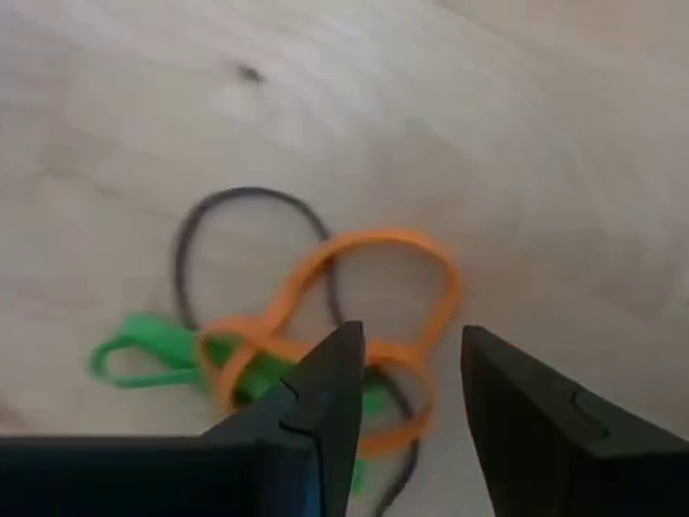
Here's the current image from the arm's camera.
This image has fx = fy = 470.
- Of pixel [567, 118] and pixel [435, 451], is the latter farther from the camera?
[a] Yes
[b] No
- [a]
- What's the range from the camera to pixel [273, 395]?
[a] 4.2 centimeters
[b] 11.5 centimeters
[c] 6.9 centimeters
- [c]
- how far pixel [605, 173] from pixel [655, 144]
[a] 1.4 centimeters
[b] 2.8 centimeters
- [a]
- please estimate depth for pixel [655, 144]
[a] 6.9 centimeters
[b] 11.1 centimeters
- [b]
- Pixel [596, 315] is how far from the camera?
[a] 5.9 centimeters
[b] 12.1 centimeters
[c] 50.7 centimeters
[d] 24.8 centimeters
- [b]
